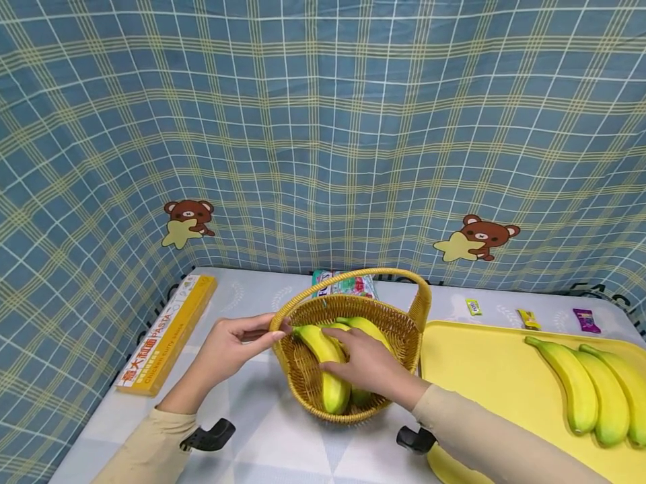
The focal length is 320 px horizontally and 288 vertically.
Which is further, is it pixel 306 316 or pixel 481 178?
pixel 306 316

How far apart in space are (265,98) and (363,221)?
0.992 ft

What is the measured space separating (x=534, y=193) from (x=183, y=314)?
706 mm

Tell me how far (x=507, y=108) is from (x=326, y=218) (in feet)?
1.170

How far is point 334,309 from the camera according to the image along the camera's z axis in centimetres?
65.8

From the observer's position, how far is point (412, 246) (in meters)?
0.703

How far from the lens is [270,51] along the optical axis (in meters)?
0.448

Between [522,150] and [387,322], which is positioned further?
[387,322]

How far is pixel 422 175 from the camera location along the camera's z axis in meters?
0.560

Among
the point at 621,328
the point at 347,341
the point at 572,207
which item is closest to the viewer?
the point at 347,341

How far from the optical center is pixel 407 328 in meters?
0.620

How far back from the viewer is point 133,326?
0.649 metres

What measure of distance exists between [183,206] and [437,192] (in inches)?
20.52

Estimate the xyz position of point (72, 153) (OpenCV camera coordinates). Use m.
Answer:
(-0.362, -0.142, 0.465)

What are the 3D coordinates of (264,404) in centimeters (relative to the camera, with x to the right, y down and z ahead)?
(-10.2, 31.5, 55.5)

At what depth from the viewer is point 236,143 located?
559mm

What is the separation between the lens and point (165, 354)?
0.595 metres

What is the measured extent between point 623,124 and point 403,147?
297 millimetres

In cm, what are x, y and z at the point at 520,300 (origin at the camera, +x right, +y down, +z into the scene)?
(45.4, 14.9, 72.3)

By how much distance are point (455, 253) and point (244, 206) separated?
46.5 cm

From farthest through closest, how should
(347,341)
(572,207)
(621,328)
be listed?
(621,328) → (572,207) → (347,341)

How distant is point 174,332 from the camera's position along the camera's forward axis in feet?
2.051
